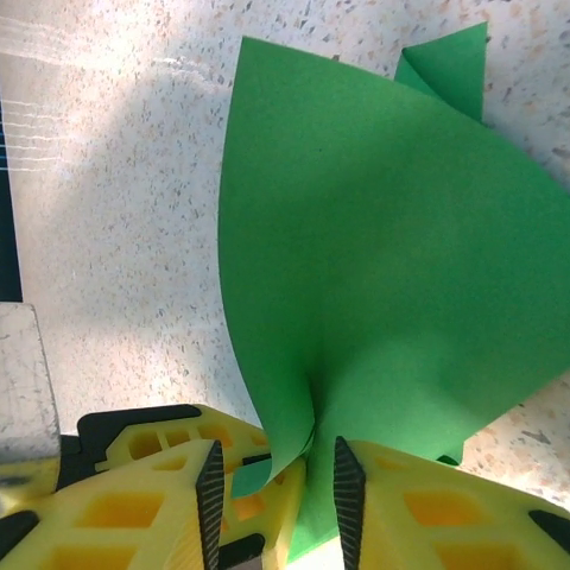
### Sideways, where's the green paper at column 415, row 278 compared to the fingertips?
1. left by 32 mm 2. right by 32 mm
2. right by 32 mm

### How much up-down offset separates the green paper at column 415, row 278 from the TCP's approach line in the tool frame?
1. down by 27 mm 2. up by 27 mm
2. up by 27 mm

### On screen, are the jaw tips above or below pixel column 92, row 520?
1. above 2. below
1. above

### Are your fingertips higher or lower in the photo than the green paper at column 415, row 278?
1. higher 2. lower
2. lower

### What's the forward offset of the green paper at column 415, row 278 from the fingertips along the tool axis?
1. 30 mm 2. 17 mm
1. 30 mm

